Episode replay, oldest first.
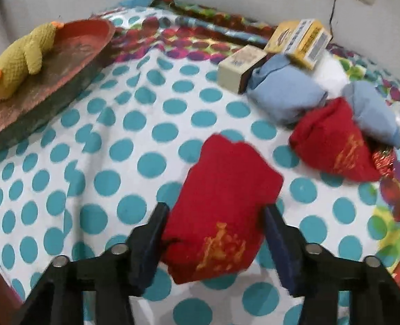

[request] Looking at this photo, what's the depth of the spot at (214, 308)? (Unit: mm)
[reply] It's roughly 113 millimetres from the lens.
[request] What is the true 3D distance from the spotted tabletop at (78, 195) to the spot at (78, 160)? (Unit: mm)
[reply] Roughly 32 millimetres.
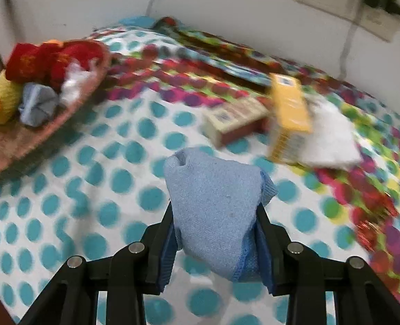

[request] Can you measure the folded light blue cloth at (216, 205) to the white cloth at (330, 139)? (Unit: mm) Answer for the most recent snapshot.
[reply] Best guess: 151 millimetres.
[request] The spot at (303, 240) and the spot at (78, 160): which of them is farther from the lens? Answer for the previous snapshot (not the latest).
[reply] The spot at (78, 160) is deeper.
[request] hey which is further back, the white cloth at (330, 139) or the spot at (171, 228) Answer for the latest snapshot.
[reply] The farther one is the white cloth at (330, 139).
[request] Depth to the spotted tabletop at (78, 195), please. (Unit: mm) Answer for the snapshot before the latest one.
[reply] The camera is 143 millimetres from the spotted tabletop at (78, 195).
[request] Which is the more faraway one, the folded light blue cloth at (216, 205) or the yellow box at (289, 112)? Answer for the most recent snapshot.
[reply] The yellow box is more distant.
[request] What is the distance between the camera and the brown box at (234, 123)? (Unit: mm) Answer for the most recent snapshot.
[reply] Depth: 198 millimetres.
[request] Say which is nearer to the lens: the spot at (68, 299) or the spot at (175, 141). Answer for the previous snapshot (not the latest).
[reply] The spot at (68, 299).
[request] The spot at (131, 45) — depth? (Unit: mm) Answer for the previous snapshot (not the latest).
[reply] That's 290 millimetres.
